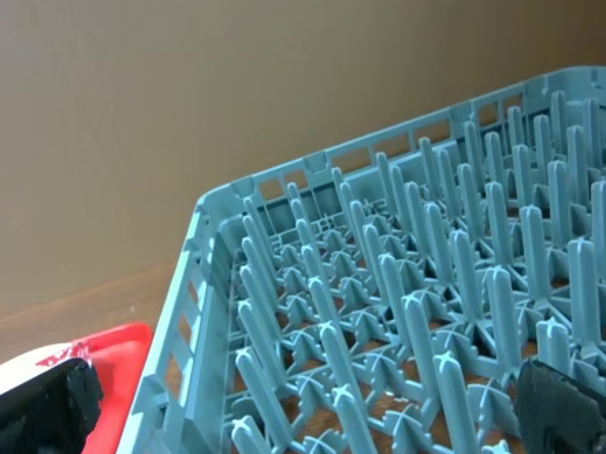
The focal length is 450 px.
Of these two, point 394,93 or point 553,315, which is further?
point 394,93

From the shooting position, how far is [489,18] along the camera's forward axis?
543 millimetres

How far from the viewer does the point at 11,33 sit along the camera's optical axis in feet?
1.666

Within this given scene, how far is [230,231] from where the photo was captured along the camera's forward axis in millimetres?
555

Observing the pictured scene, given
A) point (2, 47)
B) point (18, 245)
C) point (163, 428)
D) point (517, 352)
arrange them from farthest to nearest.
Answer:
point (18, 245), point (2, 47), point (517, 352), point (163, 428)

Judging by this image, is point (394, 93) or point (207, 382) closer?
point (207, 382)

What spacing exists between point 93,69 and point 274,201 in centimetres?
27.1

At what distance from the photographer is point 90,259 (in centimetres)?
63.9

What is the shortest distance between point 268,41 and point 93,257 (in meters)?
0.388

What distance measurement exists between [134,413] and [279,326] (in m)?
0.189

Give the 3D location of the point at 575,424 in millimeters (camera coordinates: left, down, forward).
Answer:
(-46, 34, 75)

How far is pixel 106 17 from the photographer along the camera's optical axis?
1.667 ft

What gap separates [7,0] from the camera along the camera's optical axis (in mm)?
493

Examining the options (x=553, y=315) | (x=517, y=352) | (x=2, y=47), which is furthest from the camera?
(x=2, y=47)

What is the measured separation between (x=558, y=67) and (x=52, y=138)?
66.5cm

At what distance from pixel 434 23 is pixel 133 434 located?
21.14 inches

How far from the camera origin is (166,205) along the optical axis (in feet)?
2.010

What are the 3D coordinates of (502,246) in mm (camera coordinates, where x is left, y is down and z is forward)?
(-169, 17, 374)

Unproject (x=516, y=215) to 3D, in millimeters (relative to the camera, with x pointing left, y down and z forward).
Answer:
(-219, -12, 452)

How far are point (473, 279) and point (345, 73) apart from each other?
33.8cm

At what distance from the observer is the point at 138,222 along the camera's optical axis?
62.1 centimetres

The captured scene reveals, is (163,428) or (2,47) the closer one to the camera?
(163,428)

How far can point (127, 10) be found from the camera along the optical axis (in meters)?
0.507
